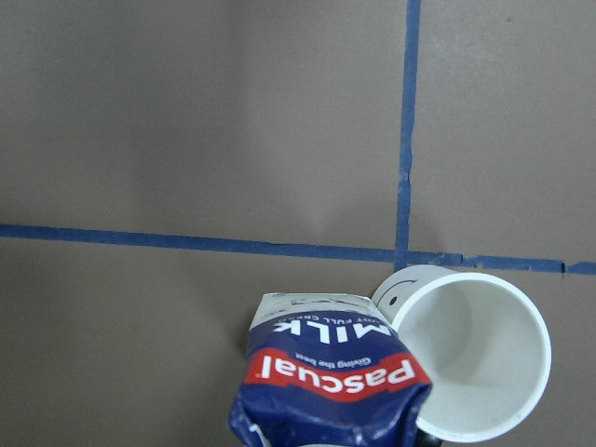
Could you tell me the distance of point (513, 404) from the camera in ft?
0.805

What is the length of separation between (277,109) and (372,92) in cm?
7.3

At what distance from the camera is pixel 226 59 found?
12.80 inches

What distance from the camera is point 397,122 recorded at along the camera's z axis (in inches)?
12.88

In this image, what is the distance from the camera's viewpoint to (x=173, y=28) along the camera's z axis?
32.4 cm

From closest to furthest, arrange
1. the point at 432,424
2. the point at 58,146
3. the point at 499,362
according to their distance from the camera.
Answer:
the point at 432,424
the point at 499,362
the point at 58,146

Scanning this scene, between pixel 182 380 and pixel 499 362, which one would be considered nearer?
pixel 499 362

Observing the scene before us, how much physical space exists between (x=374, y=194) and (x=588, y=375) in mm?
216

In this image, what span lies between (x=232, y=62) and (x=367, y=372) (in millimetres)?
247

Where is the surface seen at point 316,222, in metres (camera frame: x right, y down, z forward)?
(0.013, -0.003, 0.327)

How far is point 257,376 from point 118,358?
19.6 centimetres

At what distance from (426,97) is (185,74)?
18.2 cm

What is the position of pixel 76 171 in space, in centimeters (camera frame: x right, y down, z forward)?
(-16.6, -4.1, 32.4)

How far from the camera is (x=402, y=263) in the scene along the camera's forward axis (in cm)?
32.8

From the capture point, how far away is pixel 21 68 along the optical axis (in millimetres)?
323

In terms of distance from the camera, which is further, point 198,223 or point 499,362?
point 198,223

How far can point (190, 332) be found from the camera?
326mm

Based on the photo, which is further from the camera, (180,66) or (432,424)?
(180,66)

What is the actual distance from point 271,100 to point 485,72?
16.4cm

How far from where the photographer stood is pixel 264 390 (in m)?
0.166

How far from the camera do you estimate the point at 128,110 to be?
32.4 cm

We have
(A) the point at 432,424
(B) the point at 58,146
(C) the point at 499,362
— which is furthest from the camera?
(B) the point at 58,146

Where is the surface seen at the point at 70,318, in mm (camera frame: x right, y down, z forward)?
(-171, 69, 325)
